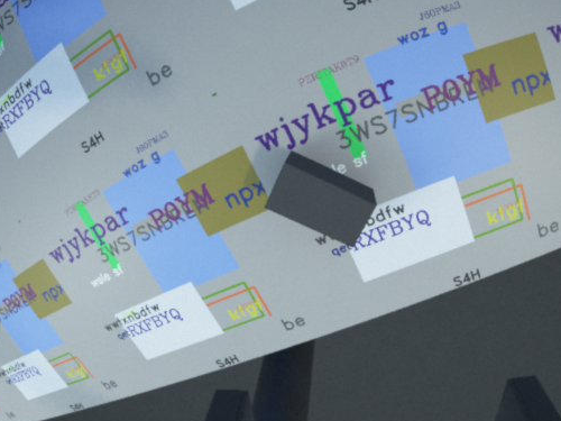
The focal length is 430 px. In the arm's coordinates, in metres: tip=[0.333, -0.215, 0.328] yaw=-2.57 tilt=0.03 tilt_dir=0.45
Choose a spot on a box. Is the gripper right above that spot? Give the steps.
Box: at (322, 199)
Going straight down, the gripper lands at: (353, 147)
Gap right in the image ~ -0.027 m
Gap up in the image ~ -0.035 m
Image right, in the arm's axes = (cos(yaw), sin(yaw)) = (cos(-2.57), sin(-2.57)) = (-0.841, -0.541)
Image up, in the arm's axes = (-sin(yaw), cos(yaw)) = (0.541, -0.841)
Move = gap right * image right + gap up * image up = -0.027 * (-0.841, -0.541) + (-0.035) * (0.541, -0.841) = (0.004, 0.044) m
New position = tip + move = (0.333, -0.215) + (0.004, 0.044) = (0.337, -0.171) m
Length of the move = sqrt(0.004**2 + 0.044**2) = 0.044 m
Lined up (within 0.02 m)? 0.044 >= 0.02, so no
